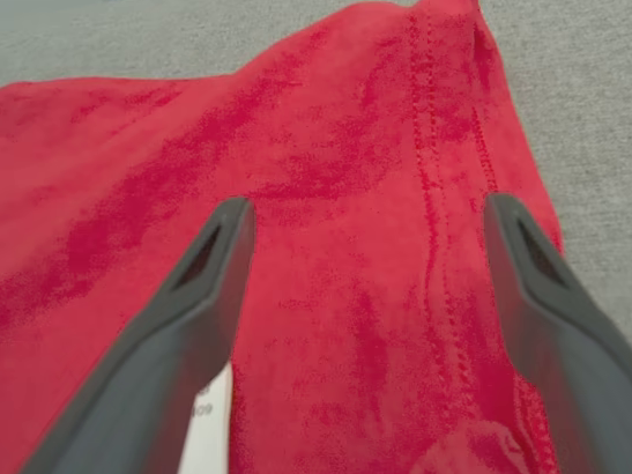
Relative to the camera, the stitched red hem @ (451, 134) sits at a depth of 16 centimeters.
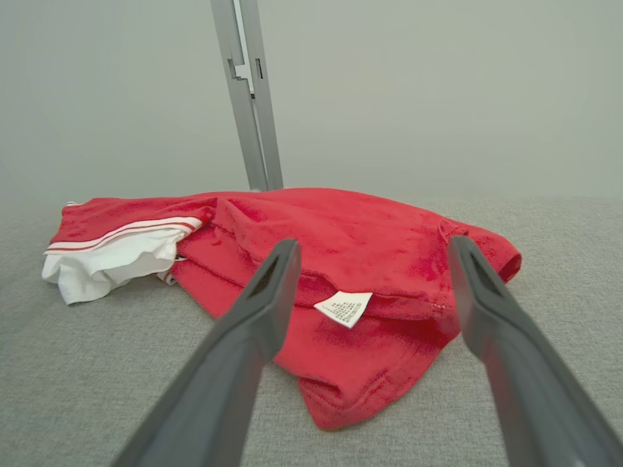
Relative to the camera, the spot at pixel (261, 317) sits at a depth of 8 centimeters.
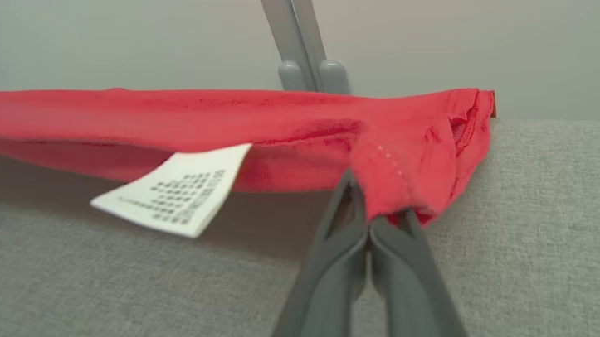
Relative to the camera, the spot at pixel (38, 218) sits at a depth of 25 centimeters.
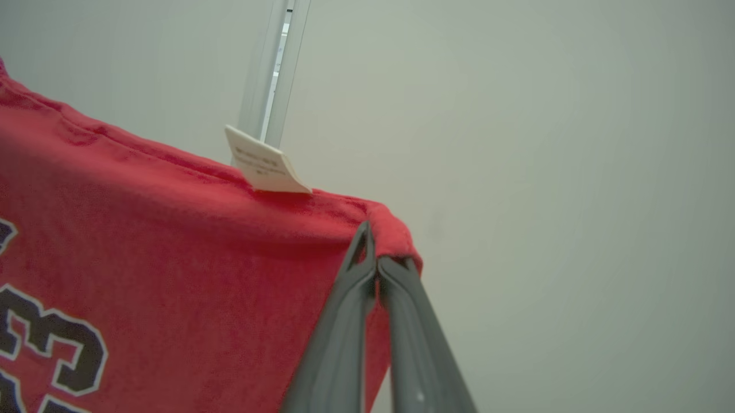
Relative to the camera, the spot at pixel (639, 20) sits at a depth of 47 centimeters.
